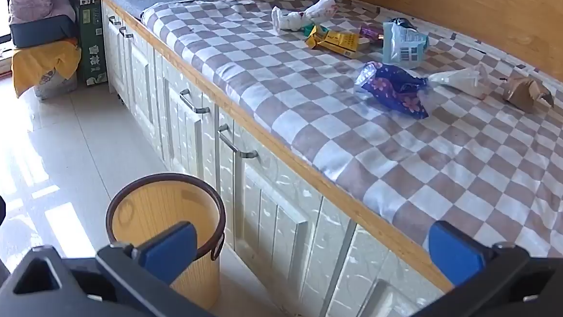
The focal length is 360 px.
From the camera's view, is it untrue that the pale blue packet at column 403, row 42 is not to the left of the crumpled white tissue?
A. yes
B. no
B
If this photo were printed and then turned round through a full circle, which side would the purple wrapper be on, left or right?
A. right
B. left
A
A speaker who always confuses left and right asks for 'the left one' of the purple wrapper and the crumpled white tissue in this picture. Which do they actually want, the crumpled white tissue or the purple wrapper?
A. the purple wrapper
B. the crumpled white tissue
A
